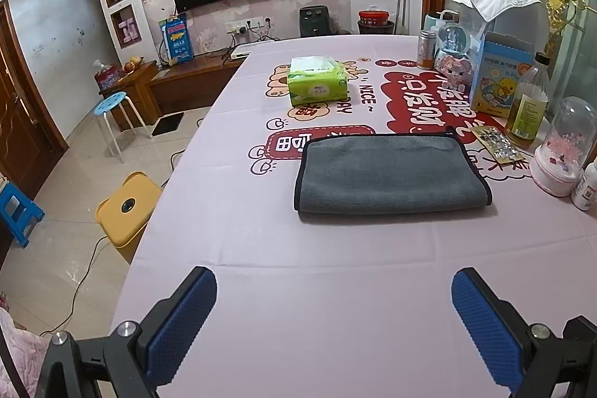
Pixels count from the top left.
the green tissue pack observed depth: 59.5 centimeters.
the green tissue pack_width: 13.5 centimeters.
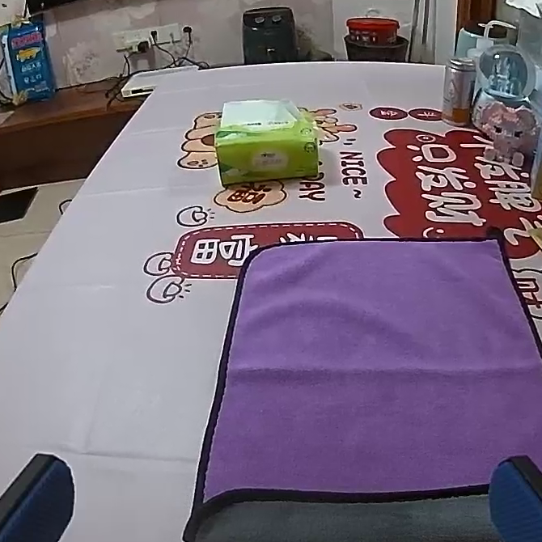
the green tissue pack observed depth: 62.0 centimeters.
